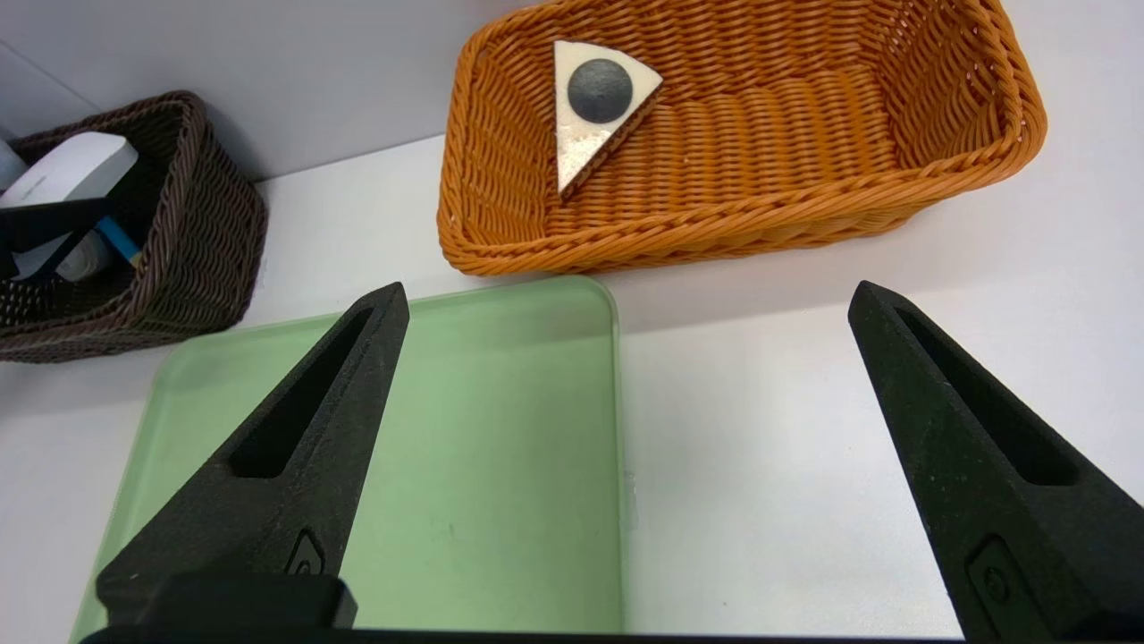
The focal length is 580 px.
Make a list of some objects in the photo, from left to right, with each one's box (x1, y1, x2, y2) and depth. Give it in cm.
dark brown wicker basket: [0, 91, 266, 362], 42.8 cm
green tray: [95, 276, 624, 632], 34.4 cm
orange wicker basket: [438, 0, 1047, 275], 38.3 cm
cake slice: [554, 41, 662, 199], 35.9 cm

